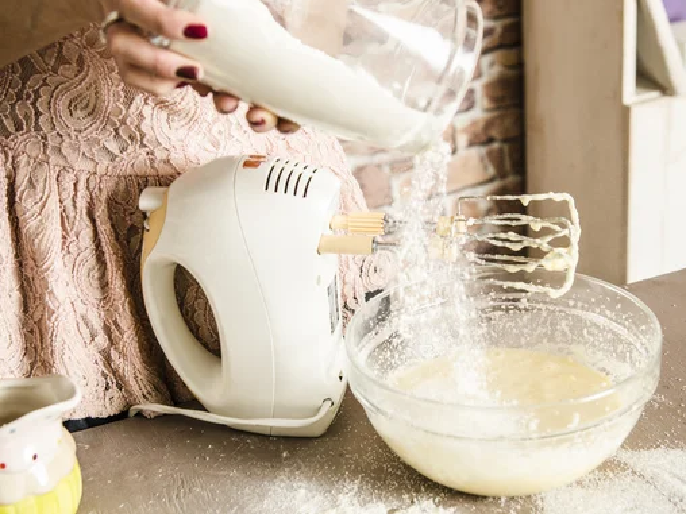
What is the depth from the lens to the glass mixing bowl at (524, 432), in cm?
87.9
